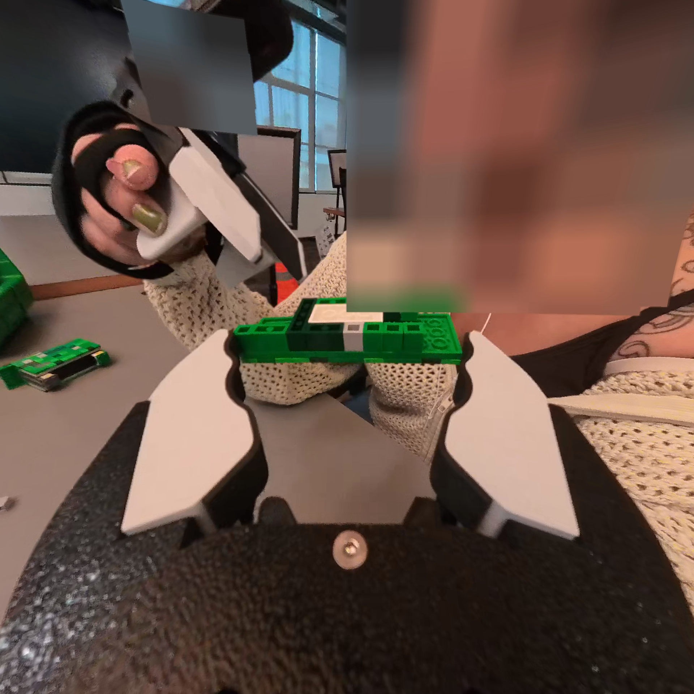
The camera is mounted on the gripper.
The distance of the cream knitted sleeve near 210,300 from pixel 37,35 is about 285 centimetres.
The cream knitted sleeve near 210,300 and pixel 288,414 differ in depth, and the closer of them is the cream knitted sleeve near 210,300.
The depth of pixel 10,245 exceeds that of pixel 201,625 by 84 centimetres.
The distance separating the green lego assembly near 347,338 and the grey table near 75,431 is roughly 40 centimetres.
